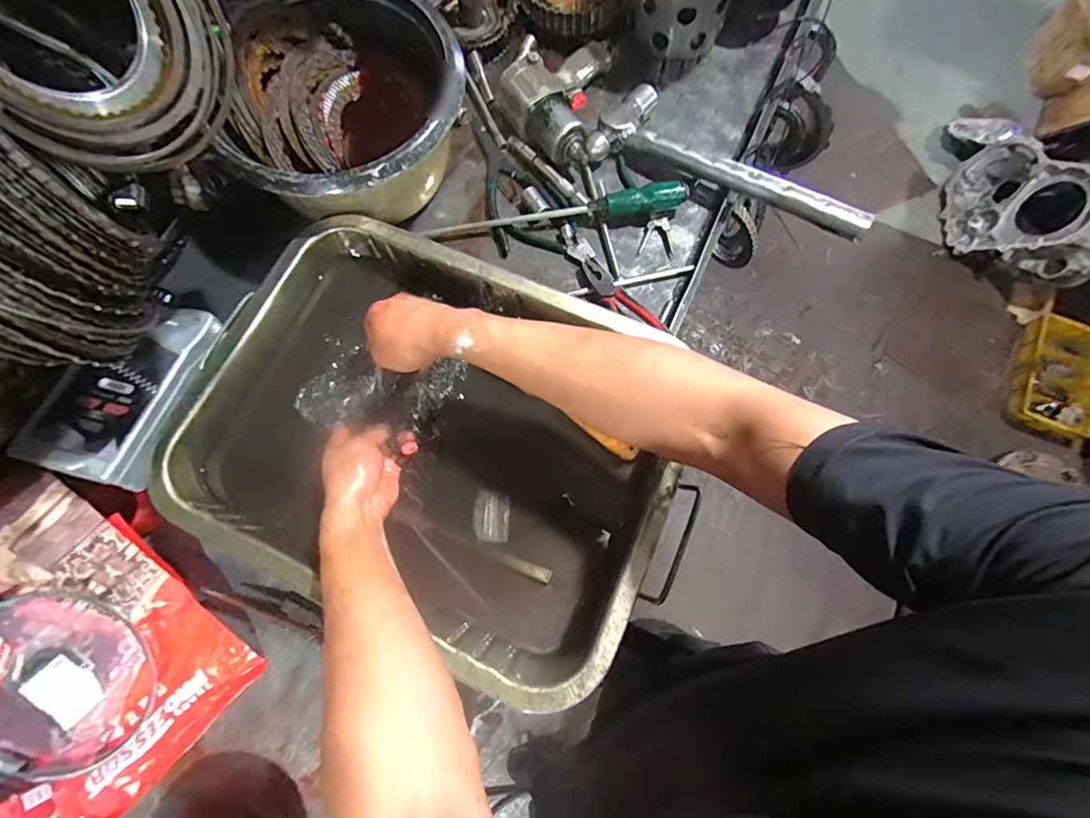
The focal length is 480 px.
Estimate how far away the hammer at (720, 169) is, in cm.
65.2
